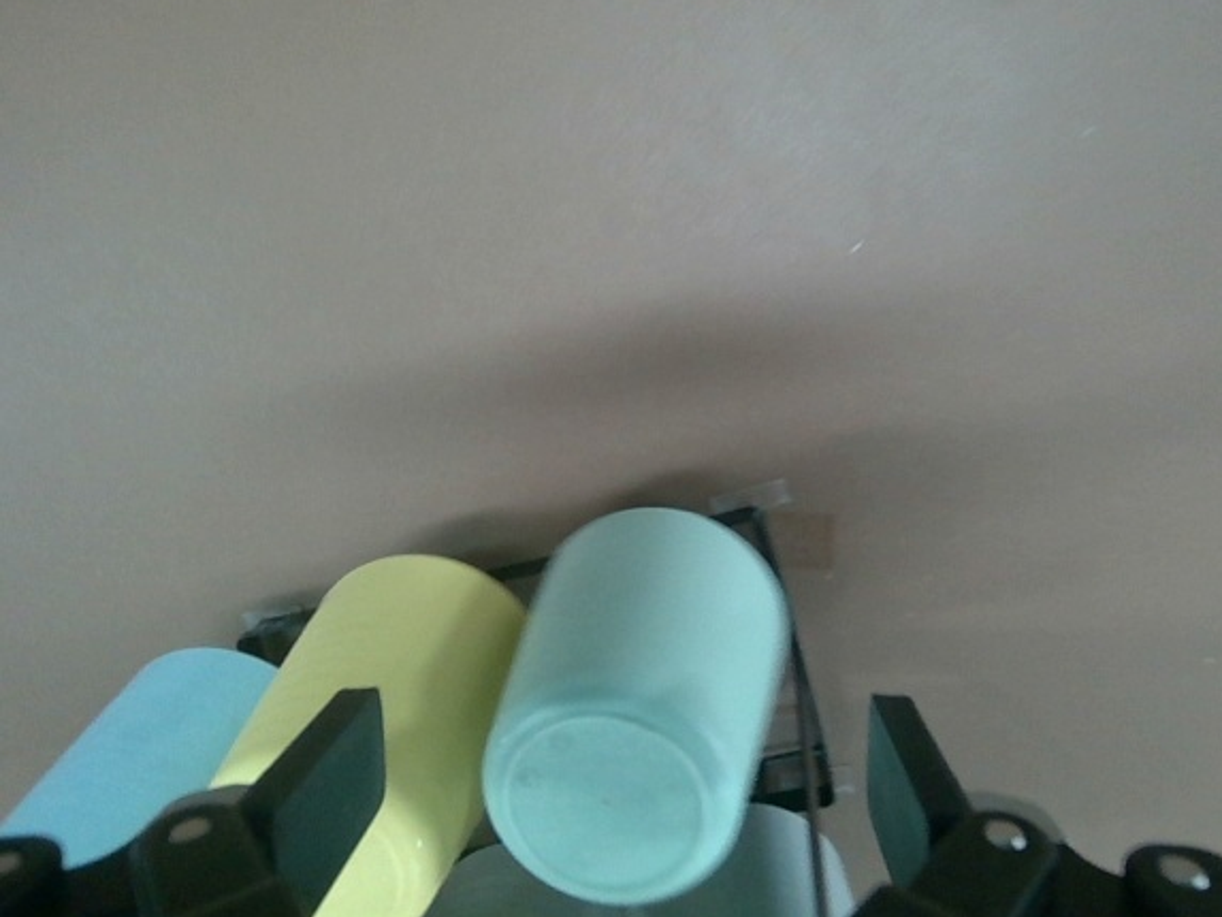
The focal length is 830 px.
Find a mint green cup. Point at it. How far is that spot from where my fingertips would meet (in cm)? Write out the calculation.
Where the fingertips would meet: at (633, 713), depth: about 16.4 cm
Mint green cup: at (632, 719), depth: about 17.8 cm
Ahead = object depth - fingertip depth = 17.8 - 16.4 = 1.4 cm
Right of the fingertips: about -0.1 cm
Down from the fingertips: about 0.7 cm
Distance = sqrt(ahead^2 + right^2 + down^2) = sqrt(1.4^2 + (-0.1)^2 + 0.7^2) = 1.6 cm
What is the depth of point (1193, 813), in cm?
34.6
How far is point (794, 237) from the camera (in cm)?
30.6
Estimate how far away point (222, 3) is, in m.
0.301
